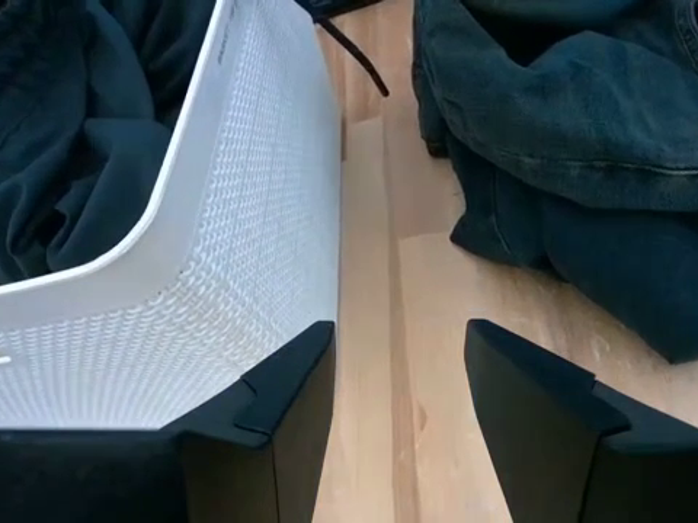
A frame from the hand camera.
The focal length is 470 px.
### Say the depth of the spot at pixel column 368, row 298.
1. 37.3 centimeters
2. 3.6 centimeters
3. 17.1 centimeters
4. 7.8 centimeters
1.

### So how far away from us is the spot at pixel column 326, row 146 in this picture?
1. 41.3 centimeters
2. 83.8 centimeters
1.

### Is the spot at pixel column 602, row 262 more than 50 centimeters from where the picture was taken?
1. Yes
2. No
2.

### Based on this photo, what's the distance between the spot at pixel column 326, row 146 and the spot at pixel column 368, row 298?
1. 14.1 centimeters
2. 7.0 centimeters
1.

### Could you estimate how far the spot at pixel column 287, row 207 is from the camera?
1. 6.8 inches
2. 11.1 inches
2.

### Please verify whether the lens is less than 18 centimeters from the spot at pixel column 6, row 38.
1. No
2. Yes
1.

